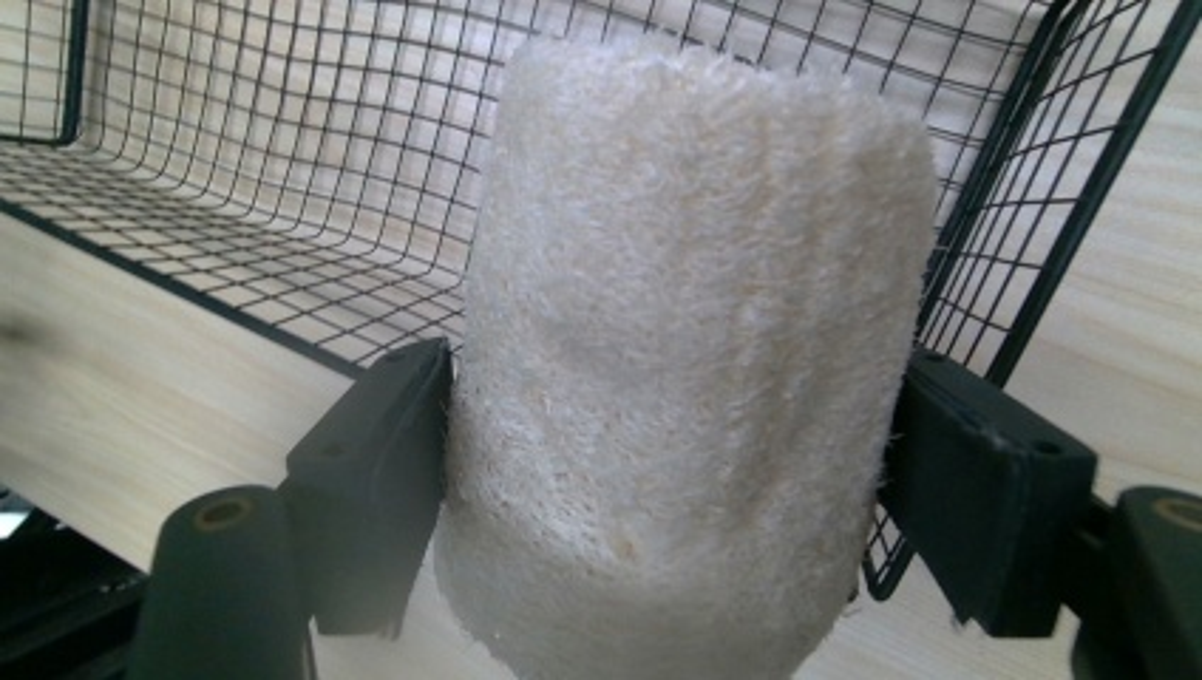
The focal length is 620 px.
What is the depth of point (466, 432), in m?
0.08
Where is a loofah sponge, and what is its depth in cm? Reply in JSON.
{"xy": [698, 256], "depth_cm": 6.3}
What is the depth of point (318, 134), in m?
0.25
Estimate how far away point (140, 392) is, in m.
0.30
